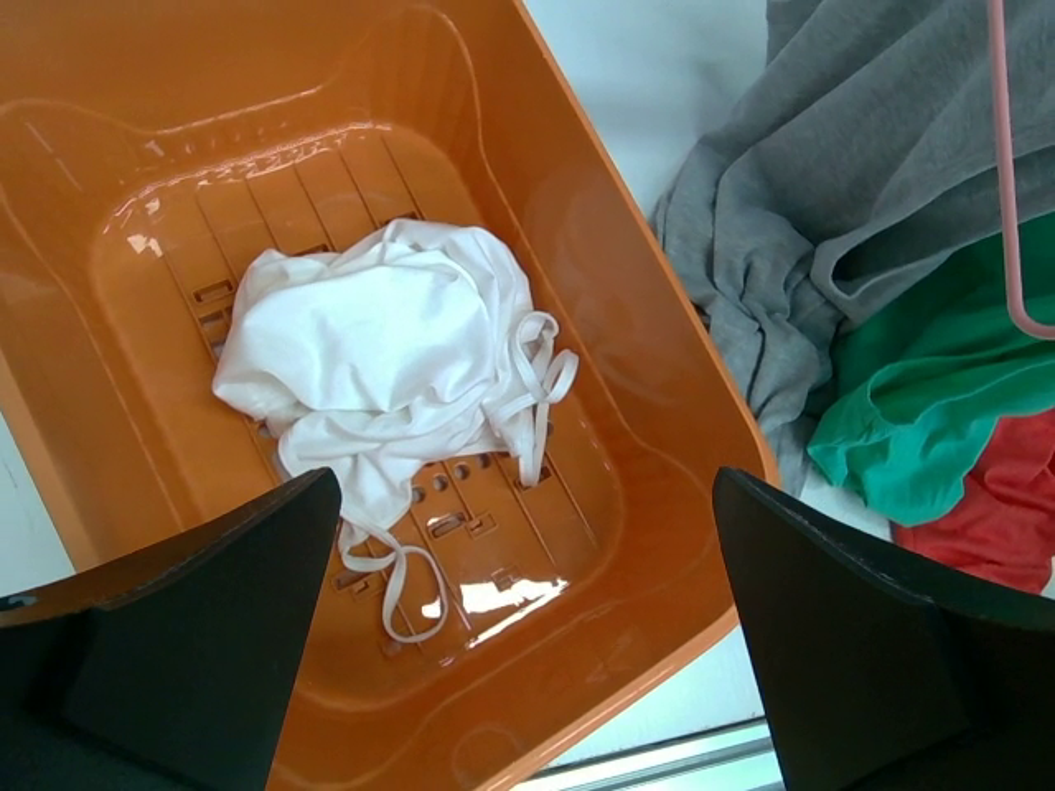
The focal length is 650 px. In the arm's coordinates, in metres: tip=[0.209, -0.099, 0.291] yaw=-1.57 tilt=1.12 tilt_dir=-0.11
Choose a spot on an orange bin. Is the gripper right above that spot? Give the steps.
Orange bin: at (651, 355)
Where the gripper would land: (430, 526)
Error right in the image ≈ 0.107 m
Error up in the image ≈ 0.089 m
Image right, in the arm's axes = (cos(yaw), sin(yaw)) = (cos(-1.57), sin(-1.57)) = (0.001, -1.000)
Image up, in the arm's axes = (-sin(yaw), cos(yaw)) = (1.000, 0.001)
Move = error right × image right + error up × image up = 0.107 × (0.001, -1.000) + 0.089 × (1.000, 0.001) = (0.089, -0.107) m
New position = tip + move = (0.209, -0.099) + (0.089, -0.107) = (0.298, -0.206) m
Distance to move = √(0.089² + (-0.107)²) = 0.139 m
Lined up (within 0.02 m)? 0.139 ≥ 0.02, so no
